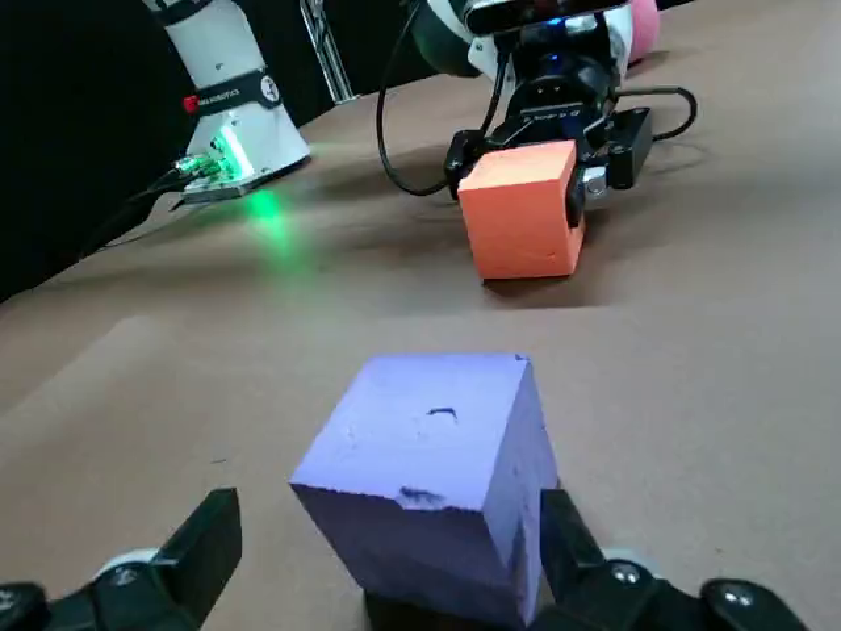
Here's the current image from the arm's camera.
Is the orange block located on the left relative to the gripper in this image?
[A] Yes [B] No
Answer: B
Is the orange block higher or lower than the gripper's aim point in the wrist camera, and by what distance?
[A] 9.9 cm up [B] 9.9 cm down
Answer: A
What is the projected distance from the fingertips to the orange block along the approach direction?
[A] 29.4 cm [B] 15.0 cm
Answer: B
